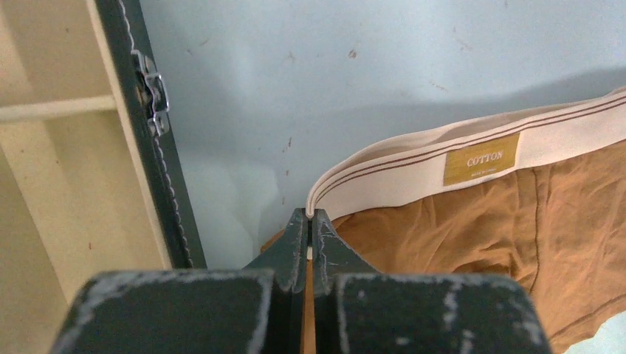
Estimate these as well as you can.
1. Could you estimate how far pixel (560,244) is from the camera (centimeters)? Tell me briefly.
The z-distance from the camera to pixel (560,244) is 24.0 cm.
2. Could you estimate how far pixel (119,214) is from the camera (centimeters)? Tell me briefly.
The z-distance from the camera to pixel (119,214) is 14.5 cm.
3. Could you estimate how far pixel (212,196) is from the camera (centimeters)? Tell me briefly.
The z-distance from the camera to pixel (212,196) is 16.0 cm.
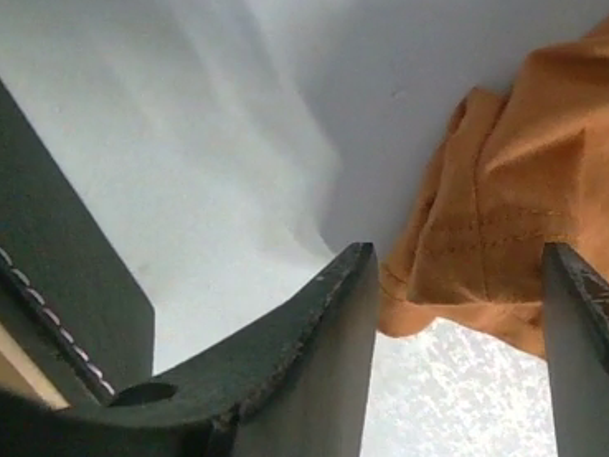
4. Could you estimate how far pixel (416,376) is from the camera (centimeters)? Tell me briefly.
The z-distance from the camera to pixel (416,376) is 22.2 cm.
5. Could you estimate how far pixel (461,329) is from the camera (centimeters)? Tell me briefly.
The z-distance from the camera to pixel (461,329) is 21.5 cm.
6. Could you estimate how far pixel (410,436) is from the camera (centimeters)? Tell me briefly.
The z-distance from the camera to pixel (410,436) is 23.4 cm.
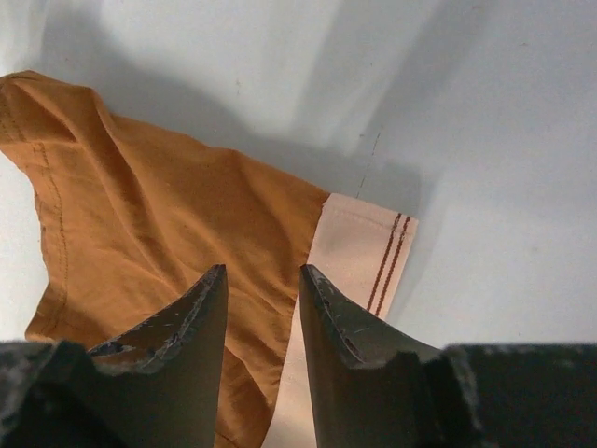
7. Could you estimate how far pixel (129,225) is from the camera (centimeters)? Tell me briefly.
The z-distance from the camera to pixel (129,225) is 19.1 cm.
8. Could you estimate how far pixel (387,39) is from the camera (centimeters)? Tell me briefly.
The z-distance from the camera to pixel (387,39) is 15.1 cm.
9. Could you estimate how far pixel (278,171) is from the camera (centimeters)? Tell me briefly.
The z-distance from the camera to pixel (278,171) is 16.8 cm.
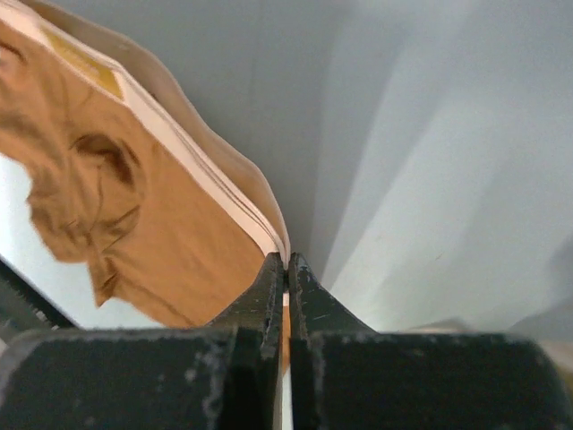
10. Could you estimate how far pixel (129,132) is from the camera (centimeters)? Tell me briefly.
The z-distance from the camera to pixel (129,132) is 25.8 cm.
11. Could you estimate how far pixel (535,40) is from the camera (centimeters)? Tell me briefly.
The z-distance from the camera to pixel (535,40) is 14.5 cm.
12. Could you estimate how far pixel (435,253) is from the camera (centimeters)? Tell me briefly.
The z-distance from the camera to pixel (435,253) is 19.0 cm.
